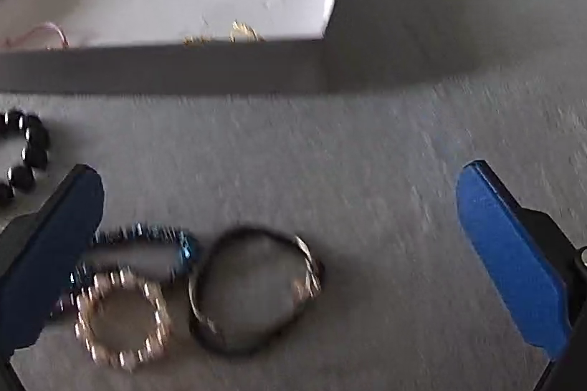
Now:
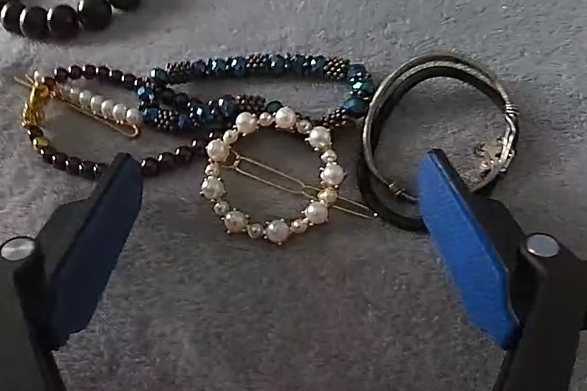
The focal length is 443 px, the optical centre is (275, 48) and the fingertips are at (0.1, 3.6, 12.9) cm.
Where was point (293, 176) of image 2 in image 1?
[139, 322]
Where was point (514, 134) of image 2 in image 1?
[317, 279]
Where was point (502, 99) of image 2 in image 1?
[303, 252]
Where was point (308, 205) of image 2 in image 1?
[148, 344]
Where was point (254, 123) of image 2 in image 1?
[108, 284]
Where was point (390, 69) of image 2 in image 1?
[213, 234]
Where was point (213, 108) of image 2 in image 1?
[80, 273]
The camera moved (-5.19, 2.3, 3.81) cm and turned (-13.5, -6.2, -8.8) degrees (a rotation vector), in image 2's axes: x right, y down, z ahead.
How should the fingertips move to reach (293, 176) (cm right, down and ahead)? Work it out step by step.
Same point in image 1: (139, 322)
Lens distortion: too large to triangulate
Depth by eye: about 12.3 cm
Right of the camera = (x - centre x) * depth / focal length = (293 - 275) * 12.3 / 443 = 0.5 cm
Down from the camera = (y - centre y) * depth / focal length = (176 - 48) * 12.3 / 443 = 3.6 cm
Offset = (right, down, depth) - fingertips = (0.5, 3.6, 12.3) - (0.1, 3.6, 12.9) = (0.4, 0.0, -0.6) cm
If I closed now, would that point be between the fingertips? yes
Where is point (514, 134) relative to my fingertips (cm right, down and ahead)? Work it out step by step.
Same point in image 1: (317, 279)
Lens distortion: too large to triangulate
Depth by eye: about 11.9 cm
Right of the camera: about 7.3 cm
Down from the camera: about 2.6 cm
Offset = (right, down, depth) - fingertips = (7.3, 2.6, 11.9) - (0.1, 3.6, 12.9) = (7.2, -1.0, -1.0) cm
If I closed now, would that point be between the fingertips? no
